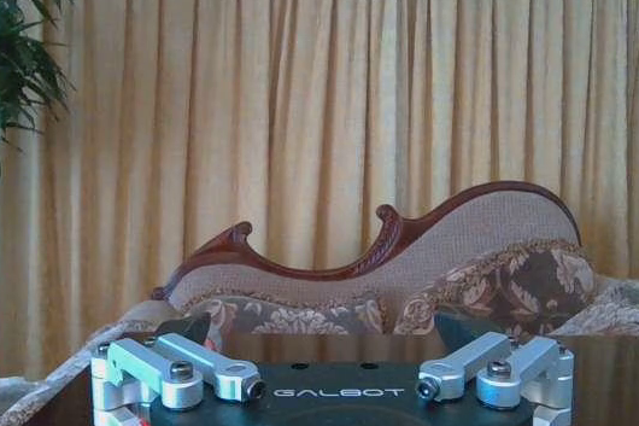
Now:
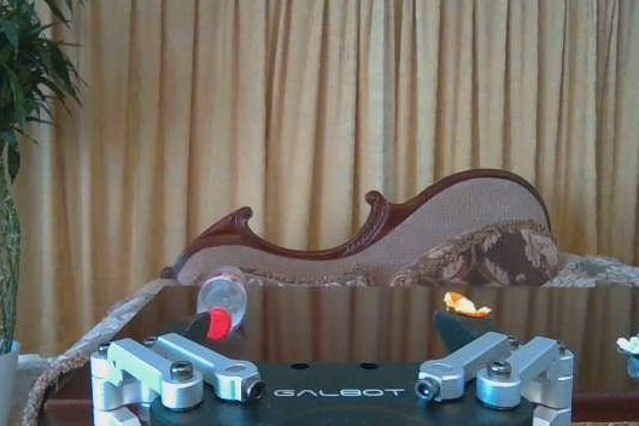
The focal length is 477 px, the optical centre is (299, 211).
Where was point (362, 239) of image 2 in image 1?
[372, 258]
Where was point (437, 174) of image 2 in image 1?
[454, 187]
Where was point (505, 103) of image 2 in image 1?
[527, 109]
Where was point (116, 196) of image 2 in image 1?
[108, 208]
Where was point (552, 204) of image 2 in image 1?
[580, 219]
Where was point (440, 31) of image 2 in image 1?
[457, 33]
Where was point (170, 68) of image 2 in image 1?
[167, 71]
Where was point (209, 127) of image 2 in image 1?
[208, 135]
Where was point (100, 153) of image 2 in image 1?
[92, 162]
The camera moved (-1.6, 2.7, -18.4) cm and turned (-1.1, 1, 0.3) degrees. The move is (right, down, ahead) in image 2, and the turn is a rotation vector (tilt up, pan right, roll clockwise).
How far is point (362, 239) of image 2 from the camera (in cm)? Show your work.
In image 1: (372, 258)
Lens distortion: small
With the camera's turn undone = (372, 258) rotated by (1.1, -1, -0.3) degrees = (364, 248)
Parallax in y = 248 - 239 = 9 px, too small to triangulate
Estimated depth ≈ 206.7 cm
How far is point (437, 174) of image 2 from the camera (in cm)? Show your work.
In image 1: (454, 187)
Lens distortion: small
With the camera's turn undone = (454, 187) rotated by (1.1, -1, -0.3) degrees = (445, 177)
Parallax in x = 445 - 437 = 8 px, too small to triangulate
Estimated depth ≈ 264.5 cm
